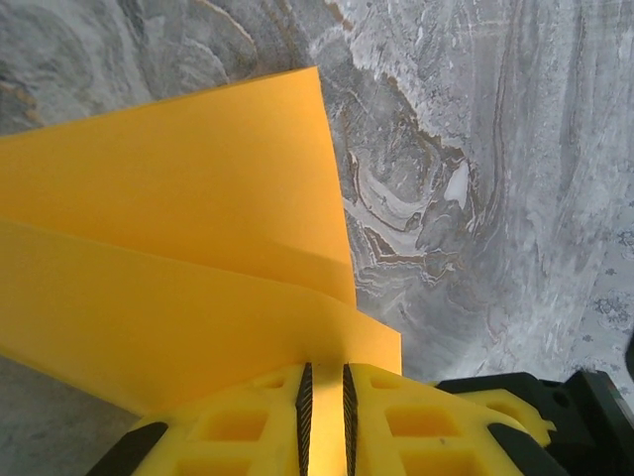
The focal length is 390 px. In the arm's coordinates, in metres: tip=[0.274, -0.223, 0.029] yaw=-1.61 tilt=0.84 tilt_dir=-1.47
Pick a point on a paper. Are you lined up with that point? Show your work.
Paper: at (188, 228)
Where the gripper would land if it went straight down: (320, 380)
Gap right in the picture ~ -0.024 m
Gap up in the picture ~ 0.042 m
Picture right, in the arm's axes = (cos(yaw), sin(yaw)) = (cos(-1.61), sin(-1.61)) = (-0.039, -0.999)
Picture up, in the arm's axes = (-sin(yaw), cos(yaw)) = (0.999, -0.039)
Move = gap right * picture right + gap up * picture up = -0.024 * (-0.039, -0.999) + 0.042 * (0.999, -0.039) = (0.043, 0.022) m
Target = tip + move = (0.274, -0.223) + (0.043, 0.022) = (0.317, -0.201) m
Length of the move = sqrt(0.043**2 + 0.022**2) = 0.048 m
Lined up (within 0.02 m)? 0.048 >= 0.02, so no
